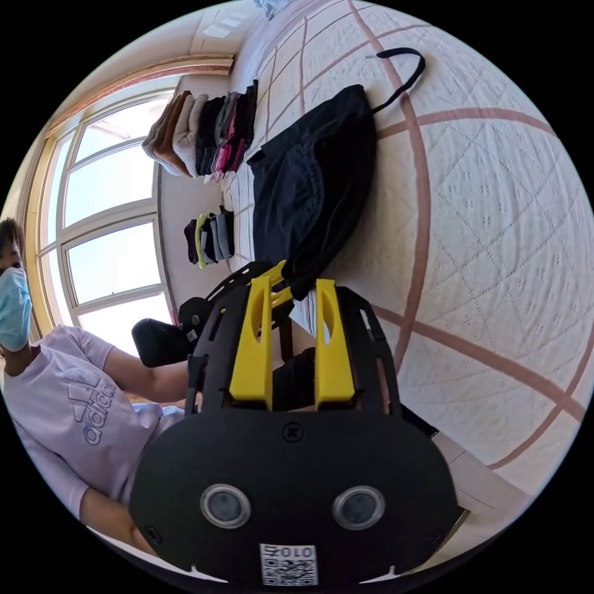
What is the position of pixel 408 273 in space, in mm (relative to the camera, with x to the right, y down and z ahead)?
(111, -31, 154)

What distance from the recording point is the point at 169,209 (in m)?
1.055

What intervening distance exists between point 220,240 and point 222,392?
1019 mm

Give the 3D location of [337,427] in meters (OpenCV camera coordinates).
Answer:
(0.012, 0.039, 0.046)

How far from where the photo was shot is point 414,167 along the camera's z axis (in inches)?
4.38

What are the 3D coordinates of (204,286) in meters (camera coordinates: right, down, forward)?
(-0.832, -0.159, 1.403)

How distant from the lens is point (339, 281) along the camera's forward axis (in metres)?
0.253

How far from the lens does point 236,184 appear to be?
717mm

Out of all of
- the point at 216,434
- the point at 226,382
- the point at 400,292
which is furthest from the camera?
the point at 400,292

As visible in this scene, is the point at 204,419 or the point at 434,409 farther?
the point at 434,409

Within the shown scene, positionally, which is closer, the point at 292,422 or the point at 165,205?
the point at 292,422

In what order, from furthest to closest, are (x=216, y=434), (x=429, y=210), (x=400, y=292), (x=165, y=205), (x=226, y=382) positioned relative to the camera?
(x=165, y=205), (x=400, y=292), (x=429, y=210), (x=226, y=382), (x=216, y=434)

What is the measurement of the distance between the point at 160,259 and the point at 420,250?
165.9 centimetres

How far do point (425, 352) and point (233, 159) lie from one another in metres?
0.908

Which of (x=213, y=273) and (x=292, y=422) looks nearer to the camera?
(x=292, y=422)

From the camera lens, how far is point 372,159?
5.64 inches

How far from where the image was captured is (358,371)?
0.222 ft

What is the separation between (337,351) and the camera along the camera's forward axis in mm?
75

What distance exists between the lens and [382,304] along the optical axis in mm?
193

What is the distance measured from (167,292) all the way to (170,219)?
2.036ft

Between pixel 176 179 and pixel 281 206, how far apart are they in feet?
4.683

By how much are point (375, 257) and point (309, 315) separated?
6.90 inches

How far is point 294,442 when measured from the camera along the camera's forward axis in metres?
0.043
